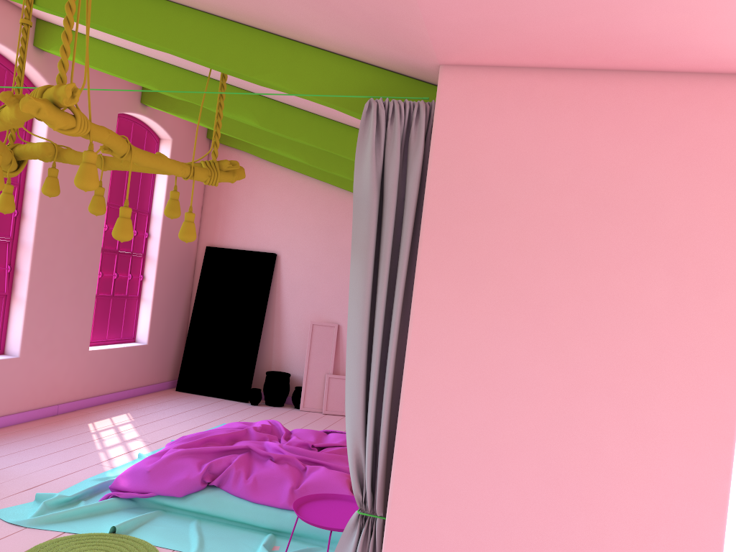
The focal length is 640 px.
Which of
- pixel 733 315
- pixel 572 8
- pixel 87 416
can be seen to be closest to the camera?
pixel 572 8

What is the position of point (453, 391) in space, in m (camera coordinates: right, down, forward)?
(0.39, 0.49, 2.91)

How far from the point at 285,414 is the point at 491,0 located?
720 centimetres

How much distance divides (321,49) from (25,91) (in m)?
4.58

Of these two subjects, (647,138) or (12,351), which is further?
(12,351)

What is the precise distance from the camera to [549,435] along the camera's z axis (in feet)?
9.21

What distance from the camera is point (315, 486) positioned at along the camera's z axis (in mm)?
4761

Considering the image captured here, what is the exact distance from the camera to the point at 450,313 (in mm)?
2930

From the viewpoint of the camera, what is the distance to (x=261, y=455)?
16.5 ft

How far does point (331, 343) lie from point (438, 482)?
6.39 metres

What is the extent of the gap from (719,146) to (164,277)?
7.79 meters

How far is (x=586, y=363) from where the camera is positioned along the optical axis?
278 centimetres

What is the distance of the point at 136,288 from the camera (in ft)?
29.0

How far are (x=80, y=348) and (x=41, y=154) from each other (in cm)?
427

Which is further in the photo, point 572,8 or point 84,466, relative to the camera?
point 84,466

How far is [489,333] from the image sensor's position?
114 inches

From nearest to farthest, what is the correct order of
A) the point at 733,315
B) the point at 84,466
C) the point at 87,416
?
the point at 733,315 < the point at 84,466 < the point at 87,416

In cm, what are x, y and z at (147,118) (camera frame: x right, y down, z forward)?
(-288, -216, 832)

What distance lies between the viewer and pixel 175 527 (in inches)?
178

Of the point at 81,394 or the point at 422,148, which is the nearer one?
the point at 422,148

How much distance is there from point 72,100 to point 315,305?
274 inches

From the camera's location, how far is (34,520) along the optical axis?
4.30 meters

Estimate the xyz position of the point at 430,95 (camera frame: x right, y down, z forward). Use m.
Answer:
(0.32, -0.98, 3.32)
